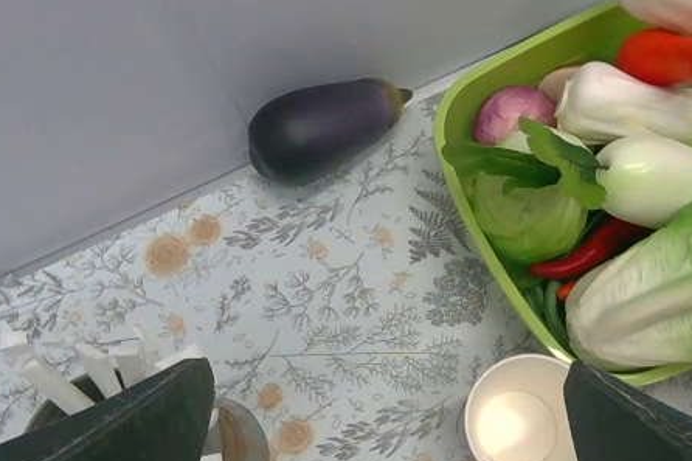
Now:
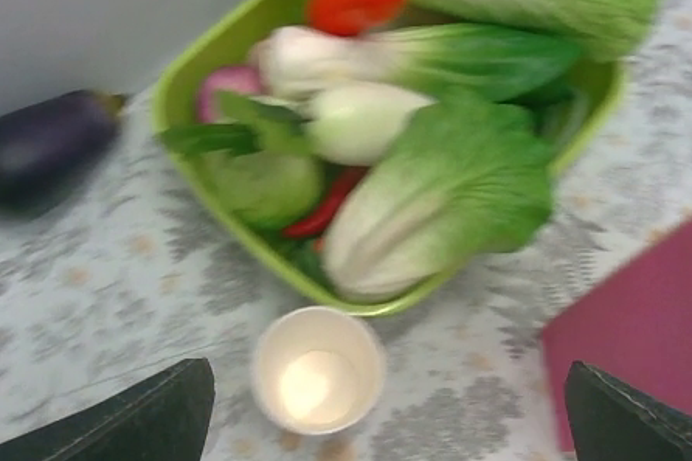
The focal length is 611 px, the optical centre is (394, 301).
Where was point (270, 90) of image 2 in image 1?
[561, 123]
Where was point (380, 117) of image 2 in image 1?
[677, 181]
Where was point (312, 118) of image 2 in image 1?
[605, 166]
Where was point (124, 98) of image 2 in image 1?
[409, 94]
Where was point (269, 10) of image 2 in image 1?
[576, 38]
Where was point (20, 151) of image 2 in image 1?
[309, 125]
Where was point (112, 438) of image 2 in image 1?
on the gripper
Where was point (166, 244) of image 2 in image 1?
[408, 242]
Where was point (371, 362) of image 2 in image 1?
hidden
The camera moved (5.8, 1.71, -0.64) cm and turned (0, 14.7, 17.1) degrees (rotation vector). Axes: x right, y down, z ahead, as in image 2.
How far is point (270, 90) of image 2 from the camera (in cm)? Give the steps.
Same point in image 1: (561, 123)
Lens distortion: small
Without the rotation = (561, 123) rotated by (0, -14.7, -17.1) degrees = (345, 110)
Disparity in x = 345 - 270 = 75 px
Pixels from centre = 345 - 394 = -49 px
Depth = (focal length * move right - pixels from centre * move ahead) / disparity = (611 * 5.8 - (-49) * (-0.64)) / 75 = (3543.8 - 31.36) / 75 = 3512.44 / 75 = 46.8 cm
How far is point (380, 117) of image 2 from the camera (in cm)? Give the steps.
Same point in image 1: (677, 181)
Lens distortion: small
Without the rotation = (677, 181) rotated by (0, -14.7, -17.1) degrees = (463, 139)
Disparity in x = 463 - 380 = 83 px
Pixels from centre = 463 - 394 = 69 px
Depth = (focal length * move right - pixels from centre * move ahead) / disparity = (611 * 5.8 - 69 * (-0.64)) / 83 = (3543.8 - (-44.16)) / 83 = 3587.96 / 83 = 43.2 cm
